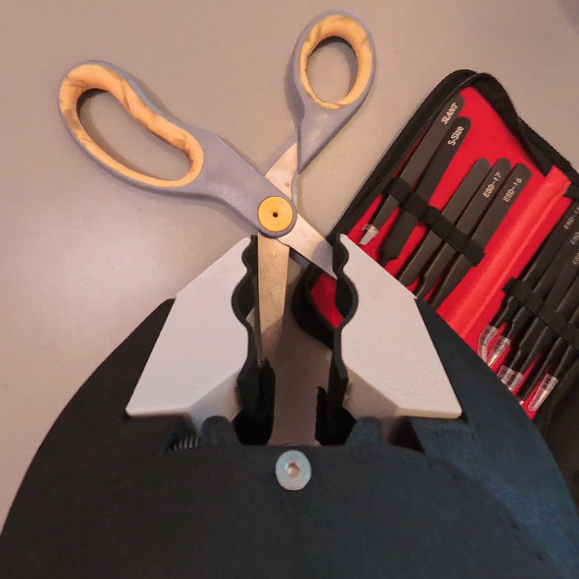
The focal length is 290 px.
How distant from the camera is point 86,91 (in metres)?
0.13

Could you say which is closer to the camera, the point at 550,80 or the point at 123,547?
the point at 123,547

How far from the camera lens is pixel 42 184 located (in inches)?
5.32

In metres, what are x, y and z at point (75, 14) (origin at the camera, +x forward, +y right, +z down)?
(0.125, -0.096, -0.126)

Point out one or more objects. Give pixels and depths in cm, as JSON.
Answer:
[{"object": "grey table", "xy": [61, 297], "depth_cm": 14.5}]

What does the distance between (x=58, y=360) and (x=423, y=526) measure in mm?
169

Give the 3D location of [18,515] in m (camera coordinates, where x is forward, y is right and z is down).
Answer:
(0.051, -0.044, 0.036)

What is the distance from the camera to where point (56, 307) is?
0.476ft

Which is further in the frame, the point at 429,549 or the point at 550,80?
the point at 550,80

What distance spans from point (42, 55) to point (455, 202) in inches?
8.44

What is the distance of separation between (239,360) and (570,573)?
0.07 m

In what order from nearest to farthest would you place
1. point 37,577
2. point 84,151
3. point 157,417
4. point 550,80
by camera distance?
point 37,577, point 157,417, point 84,151, point 550,80

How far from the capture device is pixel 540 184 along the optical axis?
0.533 ft

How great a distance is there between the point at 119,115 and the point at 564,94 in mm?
251

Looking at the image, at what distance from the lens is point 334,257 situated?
125 millimetres

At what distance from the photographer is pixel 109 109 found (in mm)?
133

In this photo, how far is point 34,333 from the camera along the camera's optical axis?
145 mm

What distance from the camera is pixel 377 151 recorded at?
153 millimetres
